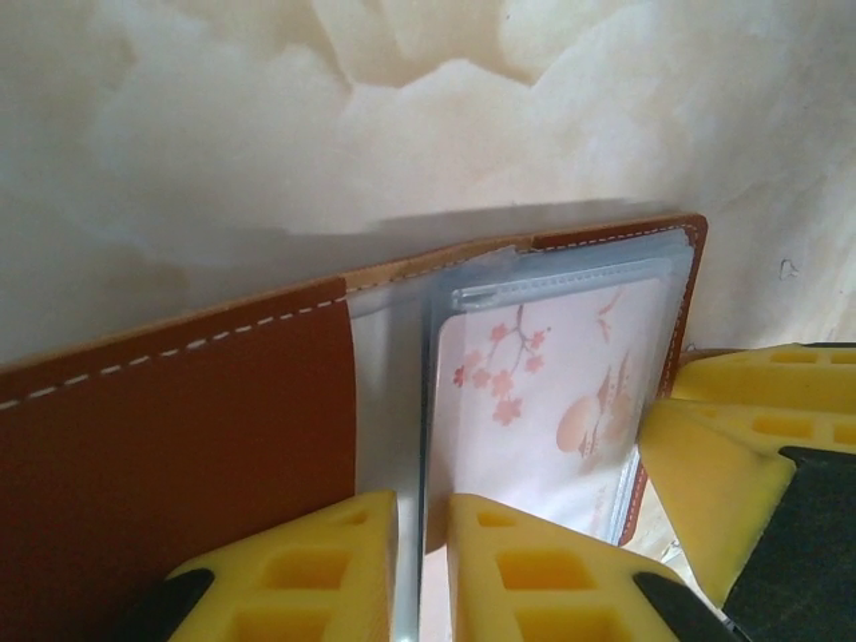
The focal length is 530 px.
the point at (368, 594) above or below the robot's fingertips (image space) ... below
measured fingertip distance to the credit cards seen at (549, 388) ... 3.4 centimeters
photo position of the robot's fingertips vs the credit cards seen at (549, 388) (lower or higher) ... lower
